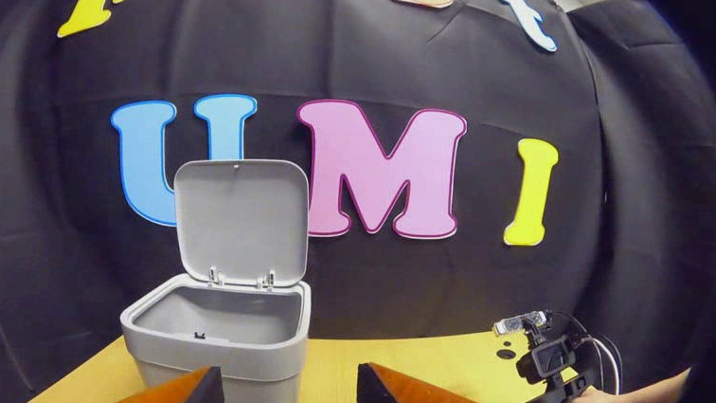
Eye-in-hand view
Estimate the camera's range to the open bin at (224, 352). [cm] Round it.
22cm
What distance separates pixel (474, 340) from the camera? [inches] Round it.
29in
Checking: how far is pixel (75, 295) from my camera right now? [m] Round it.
0.54m
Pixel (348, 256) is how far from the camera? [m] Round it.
0.65m
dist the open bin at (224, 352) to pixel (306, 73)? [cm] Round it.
57cm
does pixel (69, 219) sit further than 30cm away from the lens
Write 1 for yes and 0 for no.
1
